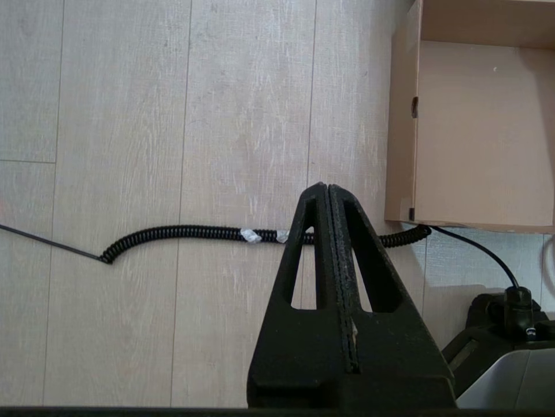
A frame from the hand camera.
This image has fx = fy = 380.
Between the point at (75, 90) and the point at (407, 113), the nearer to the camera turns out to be the point at (407, 113).
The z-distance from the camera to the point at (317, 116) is 64.5 centimetres.
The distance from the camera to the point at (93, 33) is 64.2 centimetres.
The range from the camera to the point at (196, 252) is 63.6 centimetres.
